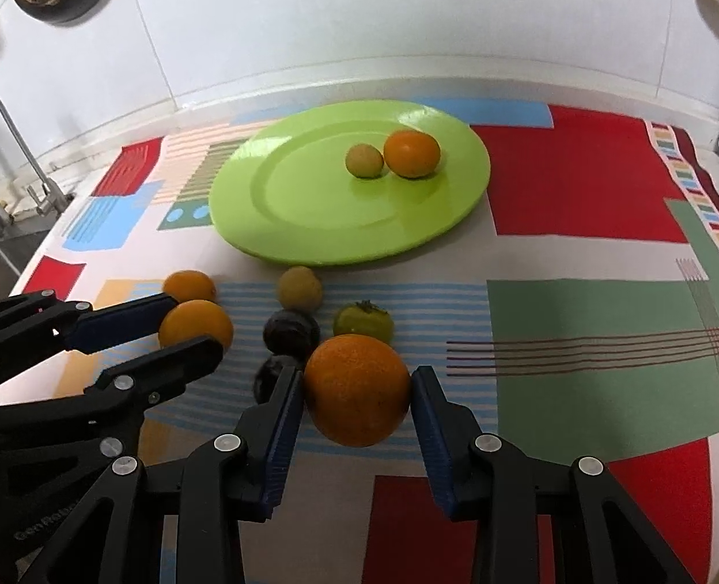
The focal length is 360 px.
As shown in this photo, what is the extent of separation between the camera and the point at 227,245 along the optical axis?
245mm

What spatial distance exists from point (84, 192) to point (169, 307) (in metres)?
0.39

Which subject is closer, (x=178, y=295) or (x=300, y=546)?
(x=300, y=546)

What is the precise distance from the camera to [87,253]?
0.28m

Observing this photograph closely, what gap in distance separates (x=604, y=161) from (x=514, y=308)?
7.82 inches

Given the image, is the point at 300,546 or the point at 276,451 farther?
the point at 300,546

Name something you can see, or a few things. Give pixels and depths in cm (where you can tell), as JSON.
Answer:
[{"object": "faucet", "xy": [21, 136]}, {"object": "small yellow-green fruit", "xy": [363, 161], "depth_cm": 24.8}, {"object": "bigger orange", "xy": [357, 389], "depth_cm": 10.3}, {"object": "patterned cloth", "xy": [582, 334], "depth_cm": 16.6}, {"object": "tan fruit", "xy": [299, 289], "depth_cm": 18.5}, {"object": "green persimmon", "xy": [363, 320], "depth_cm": 16.6}]

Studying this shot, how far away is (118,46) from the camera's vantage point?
27.6 cm

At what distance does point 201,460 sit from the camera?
0.07m

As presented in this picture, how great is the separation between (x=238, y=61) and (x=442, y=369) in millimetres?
363

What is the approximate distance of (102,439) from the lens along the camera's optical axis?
2.99 inches

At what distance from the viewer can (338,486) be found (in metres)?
0.14

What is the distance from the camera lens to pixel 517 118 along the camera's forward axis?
0.29 m

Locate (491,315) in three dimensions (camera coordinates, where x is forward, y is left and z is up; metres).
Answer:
(0.182, -0.071, -0.013)

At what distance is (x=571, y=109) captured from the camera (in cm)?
28.6

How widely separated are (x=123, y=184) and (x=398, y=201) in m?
0.33

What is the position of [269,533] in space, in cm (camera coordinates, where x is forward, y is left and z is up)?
(12.9, 4.0, -10.9)

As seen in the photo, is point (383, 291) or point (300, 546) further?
point (383, 291)
